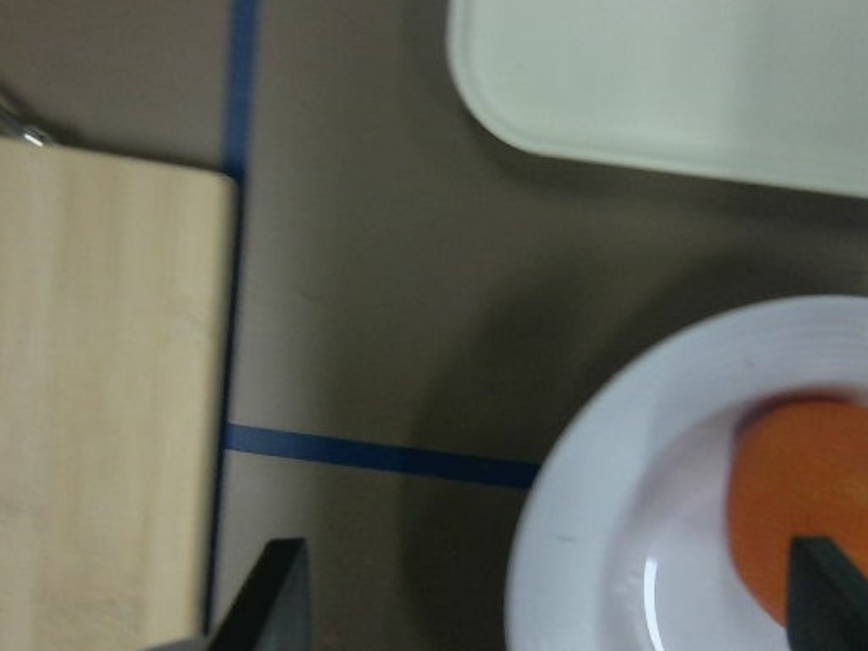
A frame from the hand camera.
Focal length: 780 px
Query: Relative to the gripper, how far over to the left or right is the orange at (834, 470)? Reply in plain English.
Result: For the orange at (834, 470): 10.5 centimetres right.
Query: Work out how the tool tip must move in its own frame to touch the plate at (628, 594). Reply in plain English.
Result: The move is 4.2 centimetres right, 7.2 centimetres down and 12.1 centimetres forward.
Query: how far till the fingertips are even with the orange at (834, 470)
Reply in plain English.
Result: Approximately 9.8 centimetres.
